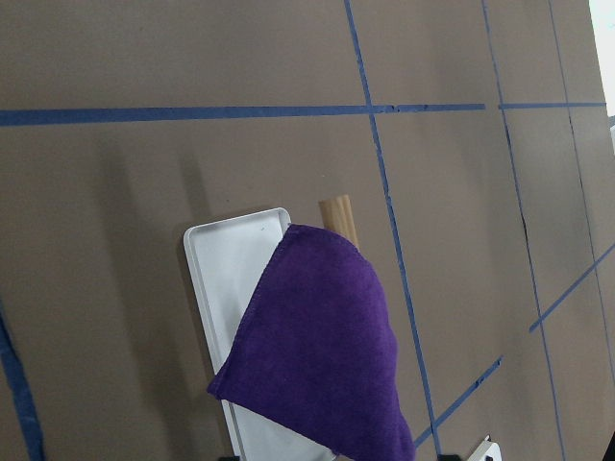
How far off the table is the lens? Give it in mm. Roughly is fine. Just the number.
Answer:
318
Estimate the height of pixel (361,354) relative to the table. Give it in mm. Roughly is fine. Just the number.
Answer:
132
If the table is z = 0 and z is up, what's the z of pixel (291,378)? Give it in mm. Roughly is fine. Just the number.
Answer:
85
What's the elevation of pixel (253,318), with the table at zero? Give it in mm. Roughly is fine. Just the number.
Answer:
70
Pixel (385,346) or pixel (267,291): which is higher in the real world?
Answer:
pixel (385,346)
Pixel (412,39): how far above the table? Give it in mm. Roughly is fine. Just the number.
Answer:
0
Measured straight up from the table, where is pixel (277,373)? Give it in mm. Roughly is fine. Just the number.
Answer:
77
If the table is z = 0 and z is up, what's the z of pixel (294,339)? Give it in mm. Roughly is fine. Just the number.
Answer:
94
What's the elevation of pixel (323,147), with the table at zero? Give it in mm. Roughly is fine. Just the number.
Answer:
0
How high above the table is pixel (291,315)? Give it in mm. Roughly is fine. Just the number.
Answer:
97
